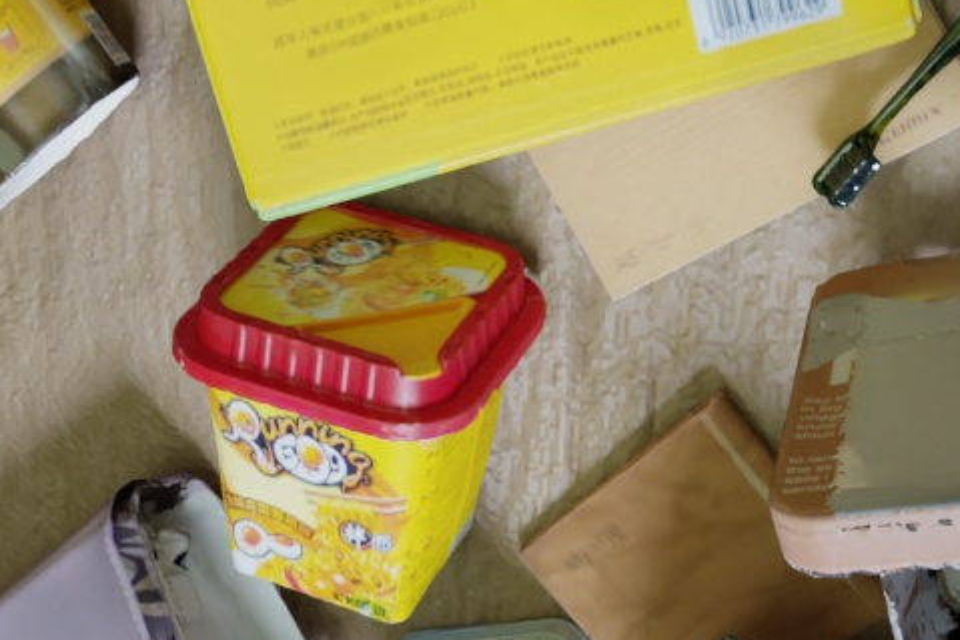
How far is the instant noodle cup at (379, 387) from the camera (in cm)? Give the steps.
Edge pixels: (401, 214), (265, 581)
Physical size ≈ 14.7 cm
Apparent size = √((401 - 265)² + (581 - 214)²) = 391 px
Focal length ≈ 1840 px
Distance = focal length · physical size / apparent size = 1840 · 14.7 / 391 = 69.2 cm
